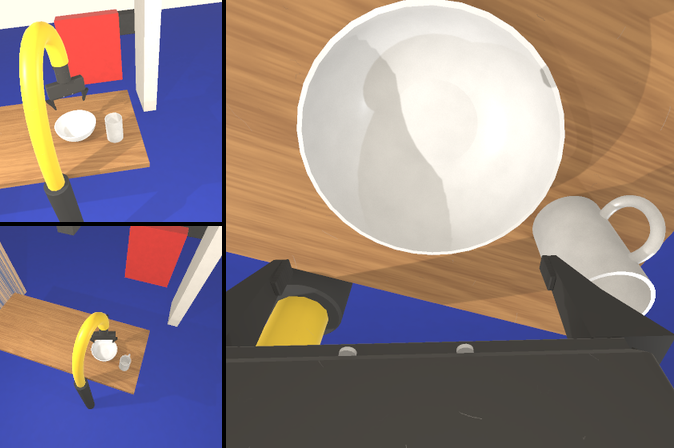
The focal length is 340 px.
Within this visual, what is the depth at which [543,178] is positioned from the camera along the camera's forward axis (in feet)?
0.819

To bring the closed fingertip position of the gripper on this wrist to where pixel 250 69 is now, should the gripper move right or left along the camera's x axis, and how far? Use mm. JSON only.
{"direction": "left", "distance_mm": 136}

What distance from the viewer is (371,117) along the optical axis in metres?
0.269

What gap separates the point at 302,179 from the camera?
30.9 cm

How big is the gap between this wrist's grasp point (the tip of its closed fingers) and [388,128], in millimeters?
165

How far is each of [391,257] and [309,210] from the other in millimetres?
96

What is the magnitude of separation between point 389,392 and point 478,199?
8.81 inches

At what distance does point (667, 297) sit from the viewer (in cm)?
155.6

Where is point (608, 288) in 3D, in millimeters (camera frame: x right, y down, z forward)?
(143, 58, 304)

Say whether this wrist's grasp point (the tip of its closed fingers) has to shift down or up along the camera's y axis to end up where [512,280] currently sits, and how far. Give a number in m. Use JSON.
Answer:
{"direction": "down", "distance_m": 0.047}

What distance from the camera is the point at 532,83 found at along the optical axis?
0.739ft

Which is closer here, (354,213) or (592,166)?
(354,213)

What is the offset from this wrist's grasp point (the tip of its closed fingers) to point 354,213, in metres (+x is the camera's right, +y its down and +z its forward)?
(-0.062, -0.026, 0.119)

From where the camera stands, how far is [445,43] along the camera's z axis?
23.1cm

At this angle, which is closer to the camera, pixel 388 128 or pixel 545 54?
pixel 545 54

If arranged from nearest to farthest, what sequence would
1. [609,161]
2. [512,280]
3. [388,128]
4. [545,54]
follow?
[545,54]
[388,128]
[609,161]
[512,280]

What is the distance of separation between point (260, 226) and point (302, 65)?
16.9 cm

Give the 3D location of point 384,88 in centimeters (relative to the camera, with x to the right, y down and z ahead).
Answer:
(-5.0, -10.4, 25.8)

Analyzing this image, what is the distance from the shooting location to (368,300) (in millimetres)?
1541

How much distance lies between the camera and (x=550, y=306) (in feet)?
1.363

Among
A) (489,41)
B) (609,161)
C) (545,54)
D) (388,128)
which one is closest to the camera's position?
(489,41)

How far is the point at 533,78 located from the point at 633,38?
9.4 centimetres

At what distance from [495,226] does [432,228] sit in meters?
0.056

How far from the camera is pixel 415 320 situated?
162.4cm

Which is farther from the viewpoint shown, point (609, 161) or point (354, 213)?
point (609, 161)

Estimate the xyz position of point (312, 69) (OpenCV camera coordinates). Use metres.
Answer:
(-0.080, -0.090, 0.197)

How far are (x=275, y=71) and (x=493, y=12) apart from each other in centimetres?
16.7
